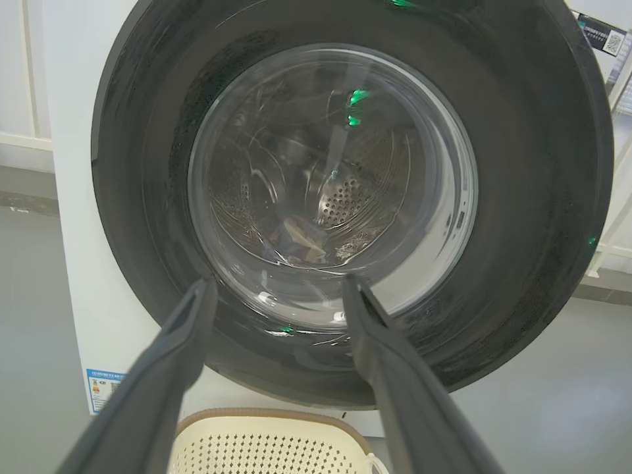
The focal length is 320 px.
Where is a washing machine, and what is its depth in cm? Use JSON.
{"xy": [305, 142], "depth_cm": 36.4}
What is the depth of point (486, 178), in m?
0.287
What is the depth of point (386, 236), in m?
0.403
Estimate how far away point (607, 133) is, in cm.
22.3
